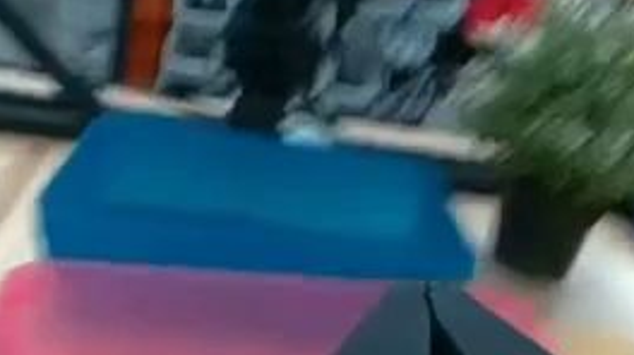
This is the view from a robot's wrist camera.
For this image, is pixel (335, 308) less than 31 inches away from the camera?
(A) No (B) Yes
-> (B) Yes
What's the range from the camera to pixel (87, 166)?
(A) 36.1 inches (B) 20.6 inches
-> (B) 20.6 inches
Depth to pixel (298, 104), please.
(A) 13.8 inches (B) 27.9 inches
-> (B) 27.9 inches
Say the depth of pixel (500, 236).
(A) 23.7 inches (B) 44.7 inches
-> (A) 23.7 inches
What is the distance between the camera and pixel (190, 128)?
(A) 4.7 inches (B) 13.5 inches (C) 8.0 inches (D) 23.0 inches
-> (D) 23.0 inches
